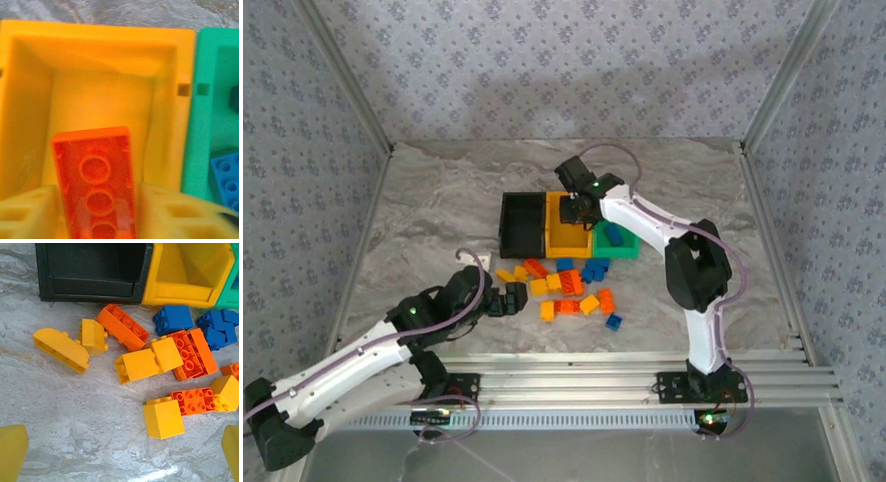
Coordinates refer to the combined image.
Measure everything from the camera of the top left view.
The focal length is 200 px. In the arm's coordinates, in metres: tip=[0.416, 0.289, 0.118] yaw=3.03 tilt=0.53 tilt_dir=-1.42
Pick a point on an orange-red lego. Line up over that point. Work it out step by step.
Orange-red lego: pixel (95, 169)
Going straight down, the gripper lands at: (97, 193)
Error right in the image ≈ 0.001 m
Error up in the image ≈ 0.014 m
Image right, in the arm's axes = (cos(yaw), sin(yaw)) = (cos(3.03), sin(3.03)) = (-0.994, 0.111)
Image up, in the arm's axes = (-sin(yaw), cos(yaw)) = (-0.111, -0.994)
Move = error right × image right + error up × image up = 0.001 × (-0.994, 0.111) + 0.014 × (-0.111, -0.994) = (-0.003, -0.014) m
New position = tip + move = (0.416, 0.289) + (-0.003, -0.014) = (0.413, 0.275) m
Length of the move = √((-0.003)² + (-0.014)²) = 0.014 m
Already lined up (within 0.02 m)? 0.014 < 0.02, so yes
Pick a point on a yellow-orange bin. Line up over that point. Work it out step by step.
Yellow-orange bin: pixel (25, 99)
Going straight down, the gripper lands at: (97, 193)
Error right in the image ≈ -0.058 m
Error up in the image ≈ 0.055 m
Image right, in the arm's axes = (cos(yaw), sin(yaw)) = (cos(3.03), sin(3.03)) = (-0.994, 0.111)
Image up, in the arm's axes = (-sin(yaw), cos(yaw)) = (-0.111, -0.994)
Move = error right × image right + error up × image up = -0.058 × (-0.994, 0.111) + 0.055 × (-0.111, -0.994) = (0.052, -0.061) m
New position = tip + move = (0.416, 0.289) + (0.052, -0.061) = (0.468, 0.228) m
Length of the move = √(0.052² + (-0.061)²) = 0.080 m
Already lined up (within 0.02 m)? 0.080 ≥ 0.02, so no
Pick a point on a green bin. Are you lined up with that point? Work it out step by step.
Green bin: pixel (205, 139)
Going straight down, the gripper lands at: (97, 193)
Error right in the image ≈ 0.057 m
Error up in the image ≈ 0.023 m
Image right, in the arm's axes = (cos(yaw), sin(yaw)) = (cos(3.03), sin(3.03)) = (-0.994, 0.111)
Image up, in the arm's axes = (-sin(yaw), cos(yaw)) = (-0.111, -0.994)
Move = error right × image right + error up × image up = 0.057 × (-0.994, 0.111) + 0.023 × (-0.111, -0.994) = (-0.059, -0.017) m
New position = tip + move = (0.416, 0.289) + (-0.059, -0.017) = (0.357, 0.272) m
Length of the move = √((-0.059)² + (-0.017)²) = 0.061 m
Lined up (within 0.02 m)? 0.061 ≥ 0.02, so no
